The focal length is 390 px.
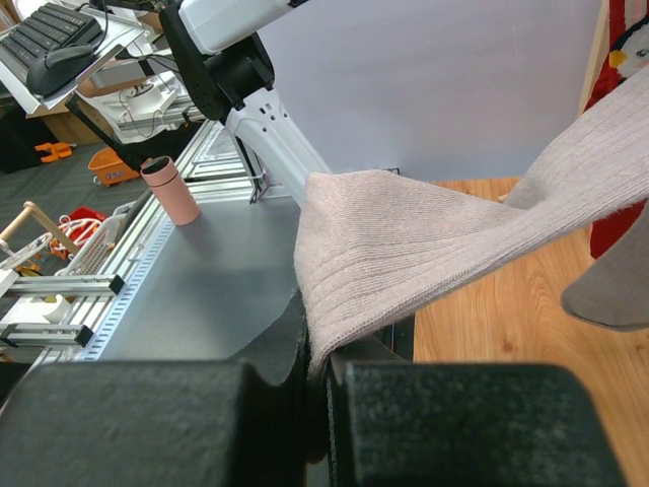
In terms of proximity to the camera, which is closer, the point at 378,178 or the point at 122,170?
the point at 378,178

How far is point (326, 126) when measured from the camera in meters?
0.759

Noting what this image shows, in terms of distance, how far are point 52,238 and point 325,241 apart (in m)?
2.031

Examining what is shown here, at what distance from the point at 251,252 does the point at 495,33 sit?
53.6 cm

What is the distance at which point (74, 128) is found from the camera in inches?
144.22

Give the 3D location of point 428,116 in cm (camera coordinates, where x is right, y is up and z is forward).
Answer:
(19.6, 22.7, 70.8)

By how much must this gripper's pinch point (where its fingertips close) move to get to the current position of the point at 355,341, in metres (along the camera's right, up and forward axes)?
(0.009, -0.003, -0.058)

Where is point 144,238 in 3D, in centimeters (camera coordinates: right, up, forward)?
(-37.8, 0.6, 84.3)

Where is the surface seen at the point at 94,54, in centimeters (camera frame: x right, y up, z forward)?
(-32.4, 27.0, 55.8)

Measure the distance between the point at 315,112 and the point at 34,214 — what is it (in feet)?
5.059

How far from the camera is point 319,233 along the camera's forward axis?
4.72 inches

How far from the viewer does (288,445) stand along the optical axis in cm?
6.0

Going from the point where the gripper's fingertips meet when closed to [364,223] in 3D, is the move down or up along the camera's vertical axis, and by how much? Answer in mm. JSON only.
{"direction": "up", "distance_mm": 26}

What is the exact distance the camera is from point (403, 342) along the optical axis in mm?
535

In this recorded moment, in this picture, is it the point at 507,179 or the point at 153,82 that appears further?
the point at 153,82

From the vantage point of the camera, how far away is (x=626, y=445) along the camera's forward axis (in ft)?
1.268

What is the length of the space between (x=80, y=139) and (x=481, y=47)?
13.445 feet

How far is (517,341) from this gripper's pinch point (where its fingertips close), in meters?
0.435

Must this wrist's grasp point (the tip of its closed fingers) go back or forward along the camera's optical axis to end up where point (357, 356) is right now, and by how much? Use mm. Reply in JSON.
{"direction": "back", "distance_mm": 67}

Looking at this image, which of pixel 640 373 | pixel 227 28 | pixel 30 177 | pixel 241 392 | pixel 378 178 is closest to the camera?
pixel 241 392

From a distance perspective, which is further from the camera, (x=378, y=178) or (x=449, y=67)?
(x=449, y=67)

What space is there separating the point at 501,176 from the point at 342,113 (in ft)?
1.095

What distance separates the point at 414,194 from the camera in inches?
5.12

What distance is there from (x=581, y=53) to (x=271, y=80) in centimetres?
48.5

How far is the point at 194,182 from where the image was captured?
96.2 centimetres

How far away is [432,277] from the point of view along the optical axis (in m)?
0.103

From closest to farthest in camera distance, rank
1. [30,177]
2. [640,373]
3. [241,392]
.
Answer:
[241,392], [640,373], [30,177]
